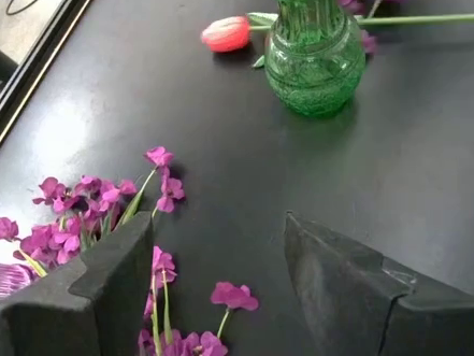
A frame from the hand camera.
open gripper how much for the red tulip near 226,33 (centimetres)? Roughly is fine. Just about 3 cm.
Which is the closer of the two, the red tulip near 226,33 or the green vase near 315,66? Closer: the green vase
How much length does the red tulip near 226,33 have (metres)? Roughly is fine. I'd guess 0.05 m.
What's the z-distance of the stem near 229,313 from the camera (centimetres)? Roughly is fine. It's roughly 27 cm from the lens.
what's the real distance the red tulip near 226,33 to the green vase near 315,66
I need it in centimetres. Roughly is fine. Somewhere around 13 cm.
